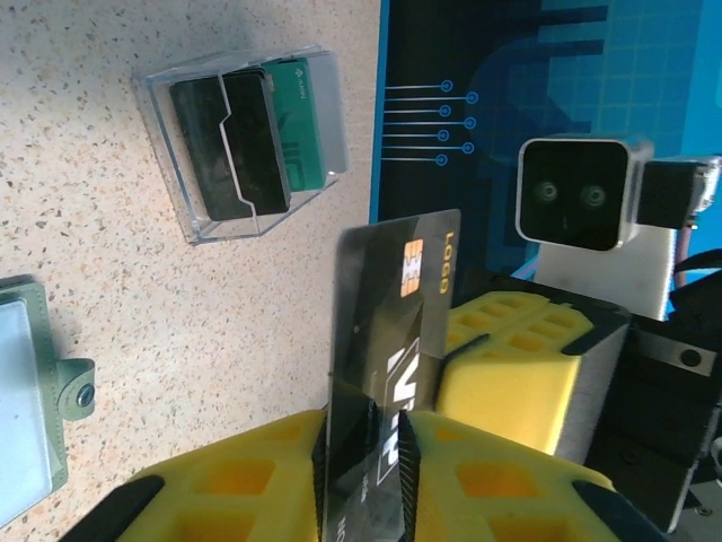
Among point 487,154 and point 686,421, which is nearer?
point 686,421

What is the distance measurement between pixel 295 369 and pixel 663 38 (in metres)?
0.64

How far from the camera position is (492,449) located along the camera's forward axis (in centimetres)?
7.1

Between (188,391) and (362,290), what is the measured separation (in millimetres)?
275

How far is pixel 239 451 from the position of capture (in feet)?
0.23

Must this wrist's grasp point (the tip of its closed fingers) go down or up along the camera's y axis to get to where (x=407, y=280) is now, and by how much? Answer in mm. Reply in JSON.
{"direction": "up", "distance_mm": 32}

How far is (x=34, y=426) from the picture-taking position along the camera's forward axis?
7.59 inches

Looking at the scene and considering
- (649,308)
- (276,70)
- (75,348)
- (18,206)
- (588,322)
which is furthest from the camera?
(276,70)

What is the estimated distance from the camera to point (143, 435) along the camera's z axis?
269 mm

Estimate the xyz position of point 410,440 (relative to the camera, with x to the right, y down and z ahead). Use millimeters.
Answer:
(9, 30, 77)

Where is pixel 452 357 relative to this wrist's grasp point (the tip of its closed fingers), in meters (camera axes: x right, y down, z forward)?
(0.024, -0.011, 0.027)

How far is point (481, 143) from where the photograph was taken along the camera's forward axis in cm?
66.5

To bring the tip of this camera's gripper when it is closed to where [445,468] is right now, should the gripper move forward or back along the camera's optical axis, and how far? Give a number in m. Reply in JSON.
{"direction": "back", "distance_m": 0.027}

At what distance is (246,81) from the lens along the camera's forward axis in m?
0.25

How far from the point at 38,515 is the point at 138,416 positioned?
65 mm

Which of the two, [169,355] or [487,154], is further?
[487,154]

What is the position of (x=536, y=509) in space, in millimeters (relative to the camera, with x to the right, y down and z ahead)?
(23, 31, 56)

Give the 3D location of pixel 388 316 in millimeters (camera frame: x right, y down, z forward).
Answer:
(5, 9, 84)

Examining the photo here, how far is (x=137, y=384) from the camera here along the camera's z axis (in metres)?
0.26

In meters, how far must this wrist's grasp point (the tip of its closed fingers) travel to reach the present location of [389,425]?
0.006

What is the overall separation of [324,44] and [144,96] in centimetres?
26.7

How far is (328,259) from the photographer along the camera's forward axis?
52.3cm

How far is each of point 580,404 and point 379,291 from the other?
0.09 m

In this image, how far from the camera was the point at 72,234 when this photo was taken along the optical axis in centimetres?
21.3

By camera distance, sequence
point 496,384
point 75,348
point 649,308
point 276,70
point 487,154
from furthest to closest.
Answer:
point 487,154, point 276,70, point 75,348, point 649,308, point 496,384

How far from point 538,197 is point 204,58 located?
23.6 cm

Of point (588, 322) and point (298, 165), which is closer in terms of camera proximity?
point (588, 322)
